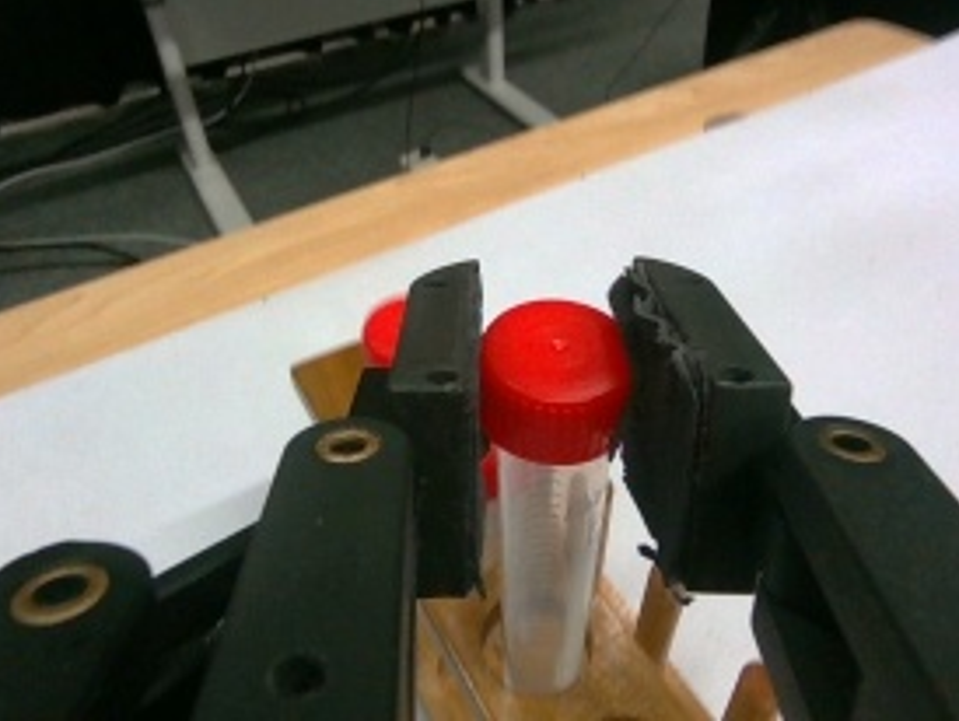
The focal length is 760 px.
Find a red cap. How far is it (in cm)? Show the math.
Location: (558, 379)
Opposite edges: (554, 302), (554, 463)
Apparent span = 463 - 302 = 161 px
Actual span ≈ 2.0 cm
Depth = focal length · actual span / apparent span = 760 · 2.0 / 161 = 9.4 cm
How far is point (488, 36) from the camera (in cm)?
183.4
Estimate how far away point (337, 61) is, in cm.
214.6
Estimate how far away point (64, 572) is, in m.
0.060
